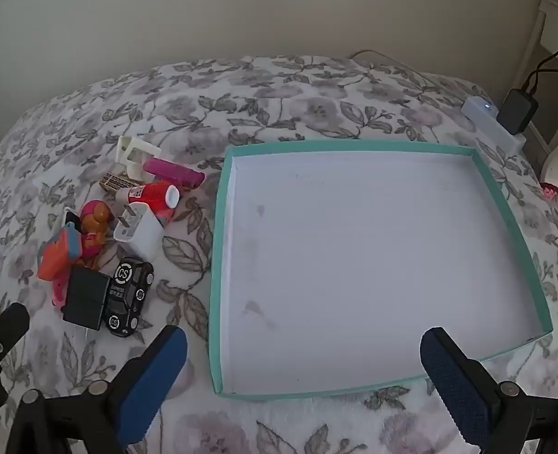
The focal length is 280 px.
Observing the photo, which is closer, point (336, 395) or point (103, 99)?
point (336, 395)

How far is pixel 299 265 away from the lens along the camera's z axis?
23.8 centimetres

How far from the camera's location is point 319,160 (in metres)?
0.300

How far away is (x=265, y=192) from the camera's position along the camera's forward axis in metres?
0.284

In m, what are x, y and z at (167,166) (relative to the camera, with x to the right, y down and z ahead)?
(-0.119, -0.065, 0.281)

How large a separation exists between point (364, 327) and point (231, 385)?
0.113 meters

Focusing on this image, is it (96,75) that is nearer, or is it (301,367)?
(301,367)

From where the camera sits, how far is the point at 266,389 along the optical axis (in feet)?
0.604

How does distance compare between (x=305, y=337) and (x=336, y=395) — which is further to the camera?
(x=305, y=337)

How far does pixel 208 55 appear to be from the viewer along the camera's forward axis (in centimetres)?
51.3

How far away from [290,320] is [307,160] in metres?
0.171

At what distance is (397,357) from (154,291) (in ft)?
0.706

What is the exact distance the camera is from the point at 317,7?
41.4 centimetres

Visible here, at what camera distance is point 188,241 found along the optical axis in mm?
262

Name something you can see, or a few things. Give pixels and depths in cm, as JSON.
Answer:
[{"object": "white charger", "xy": [138, 234], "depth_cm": 22.7}, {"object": "black plug adapter", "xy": [85, 297], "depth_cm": 19.8}, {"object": "black toy car", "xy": [130, 297], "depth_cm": 21.2}, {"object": "teal tray", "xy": [521, 243], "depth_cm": 20.9}]

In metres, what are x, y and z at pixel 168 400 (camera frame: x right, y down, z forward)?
(-0.092, 0.135, 0.181)

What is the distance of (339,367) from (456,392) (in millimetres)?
136

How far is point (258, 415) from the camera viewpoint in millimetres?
174
